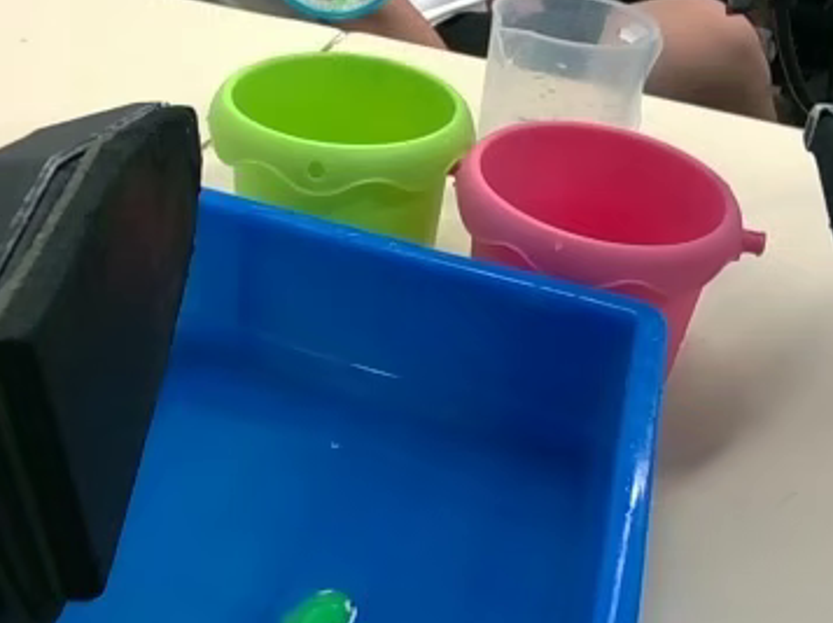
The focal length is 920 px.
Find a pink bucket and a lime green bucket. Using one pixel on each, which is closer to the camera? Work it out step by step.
Pink bucket: pixel (579, 201), depth: about 39.7 cm
Lime green bucket: pixel (332, 113), depth: about 43.7 cm
Compare the depths: 39.7 < 43.7
Closer: pink bucket
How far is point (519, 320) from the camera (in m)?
0.31
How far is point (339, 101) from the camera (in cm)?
43.6
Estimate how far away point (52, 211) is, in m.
0.07
